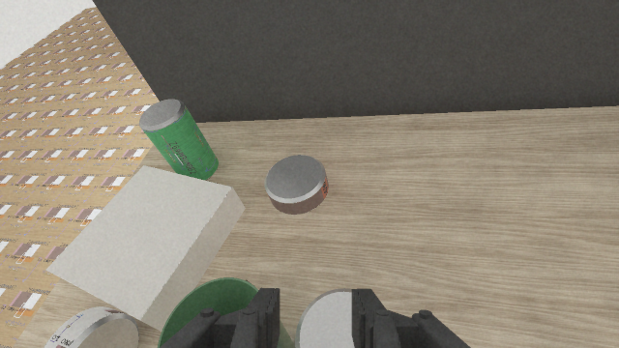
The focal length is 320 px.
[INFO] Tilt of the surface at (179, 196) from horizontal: 0°
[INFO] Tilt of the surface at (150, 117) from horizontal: 0°
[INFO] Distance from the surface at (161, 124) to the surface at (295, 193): 0.199 m
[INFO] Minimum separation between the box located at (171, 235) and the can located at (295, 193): 0.038 m
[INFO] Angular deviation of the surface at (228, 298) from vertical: 3°
